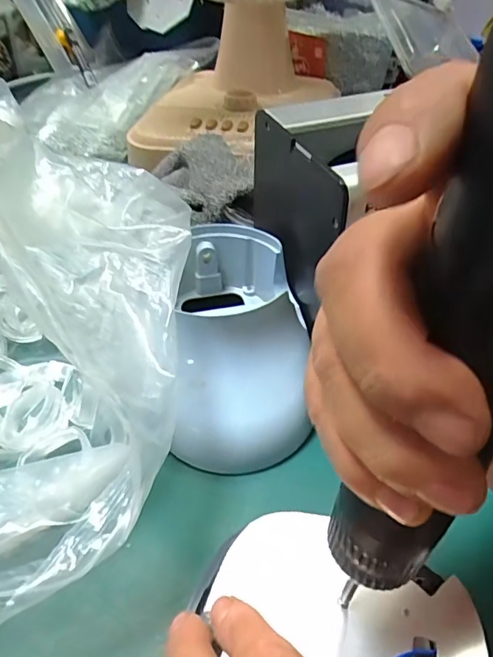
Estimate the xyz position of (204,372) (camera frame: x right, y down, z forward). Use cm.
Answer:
(-2.5, 2.5, 28.9)

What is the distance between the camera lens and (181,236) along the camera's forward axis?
296 mm

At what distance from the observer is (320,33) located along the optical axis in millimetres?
700

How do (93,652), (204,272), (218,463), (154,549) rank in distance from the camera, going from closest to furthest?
(93,652)
(154,549)
(218,463)
(204,272)

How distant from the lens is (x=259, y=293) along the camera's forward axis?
38.0cm

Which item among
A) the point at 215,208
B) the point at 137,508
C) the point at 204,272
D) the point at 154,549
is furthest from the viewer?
the point at 215,208

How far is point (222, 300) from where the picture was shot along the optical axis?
1.273 feet

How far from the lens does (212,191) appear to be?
446 mm

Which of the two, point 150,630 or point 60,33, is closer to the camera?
point 150,630

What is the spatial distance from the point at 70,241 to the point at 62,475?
0.476ft

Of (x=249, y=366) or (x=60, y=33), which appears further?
(x=60, y=33)

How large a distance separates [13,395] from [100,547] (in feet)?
0.54

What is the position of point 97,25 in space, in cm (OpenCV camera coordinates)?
(-23.9, -48.6, 79.7)

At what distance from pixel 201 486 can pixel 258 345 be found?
0.297 feet

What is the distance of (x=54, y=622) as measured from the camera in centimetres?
24.4

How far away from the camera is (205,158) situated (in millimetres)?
460

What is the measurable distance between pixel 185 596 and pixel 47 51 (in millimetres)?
848

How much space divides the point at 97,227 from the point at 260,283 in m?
0.13

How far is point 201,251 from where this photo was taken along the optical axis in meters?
0.36

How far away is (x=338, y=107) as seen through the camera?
361 mm

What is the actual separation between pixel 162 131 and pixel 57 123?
0.588 feet

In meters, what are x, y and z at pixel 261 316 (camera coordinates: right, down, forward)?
(0.009, -0.007, 0.295)

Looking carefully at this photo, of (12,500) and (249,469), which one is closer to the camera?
(12,500)
